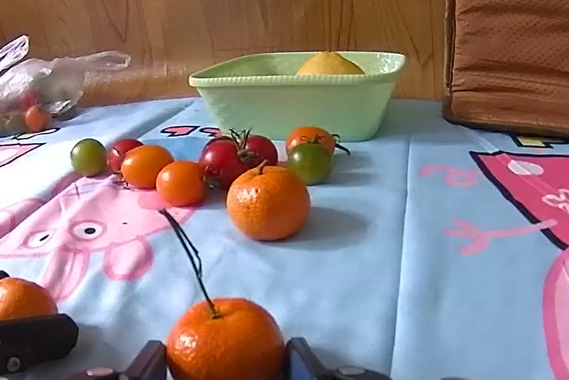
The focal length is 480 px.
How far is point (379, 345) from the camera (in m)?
0.16
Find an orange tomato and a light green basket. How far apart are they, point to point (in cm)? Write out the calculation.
Orange tomato: at (140, 167), depth ≈ 30.6 cm
Light green basket: at (261, 94), depth ≈ 35.0 cm
Offset across the image ≈ 10.3 cm
Depth offset = 35.0 − 30.6 = 4.4 cm
Straight-line distance = √(offset across the image² + depth offset²) = √(10.3² + 4.4²) = 11.2 cm
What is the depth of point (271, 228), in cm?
22.7
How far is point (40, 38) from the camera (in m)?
0.65
